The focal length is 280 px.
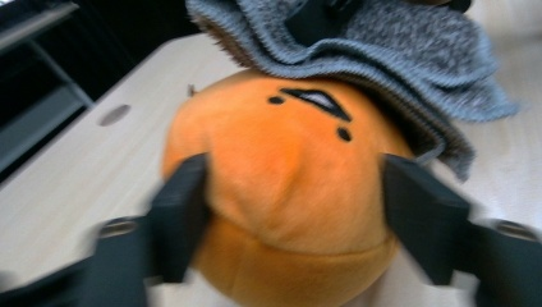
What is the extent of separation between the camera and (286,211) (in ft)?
0.233

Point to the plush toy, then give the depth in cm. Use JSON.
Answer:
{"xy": [288, 173], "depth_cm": 7.2}

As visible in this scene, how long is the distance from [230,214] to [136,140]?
0.996 ft

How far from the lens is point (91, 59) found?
1729mm

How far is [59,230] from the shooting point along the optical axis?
26.4 centimetres

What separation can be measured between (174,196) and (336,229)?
0.048m

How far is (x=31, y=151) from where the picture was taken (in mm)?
1642

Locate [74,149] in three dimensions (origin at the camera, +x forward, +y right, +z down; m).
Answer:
(0.378, -0.268, -0.005)

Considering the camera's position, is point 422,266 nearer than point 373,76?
Yes

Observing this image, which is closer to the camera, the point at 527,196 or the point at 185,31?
the point at 527,196

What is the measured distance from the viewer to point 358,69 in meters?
0.105

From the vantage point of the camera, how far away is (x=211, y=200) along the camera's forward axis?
0.078 meters

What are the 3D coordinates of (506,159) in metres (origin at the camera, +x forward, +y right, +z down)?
(0.166, 0.143, 0.004)

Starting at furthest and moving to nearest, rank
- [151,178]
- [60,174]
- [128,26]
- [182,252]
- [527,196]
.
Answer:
[128,26] > [60,174] > [151,178] > [527,196] > [182,252]

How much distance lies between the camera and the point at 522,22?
0.251 meters

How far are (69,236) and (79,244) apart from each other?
0.92 inches

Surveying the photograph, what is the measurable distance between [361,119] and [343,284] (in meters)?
0.058

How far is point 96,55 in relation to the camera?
1.748 metres
